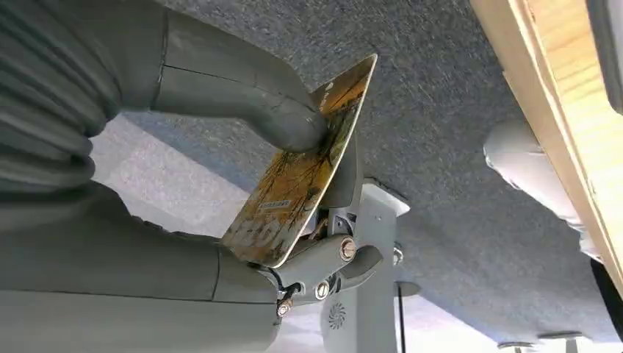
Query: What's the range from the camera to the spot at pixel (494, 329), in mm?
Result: 2460 mm.
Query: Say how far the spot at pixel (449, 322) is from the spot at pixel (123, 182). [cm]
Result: 241.2 cm.
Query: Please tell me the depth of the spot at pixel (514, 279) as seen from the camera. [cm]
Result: 179.1 cm.
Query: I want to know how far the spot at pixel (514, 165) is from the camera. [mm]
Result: 620 mm.
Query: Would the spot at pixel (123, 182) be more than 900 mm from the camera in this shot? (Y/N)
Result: Y.
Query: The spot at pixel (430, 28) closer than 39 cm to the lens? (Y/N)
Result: N.
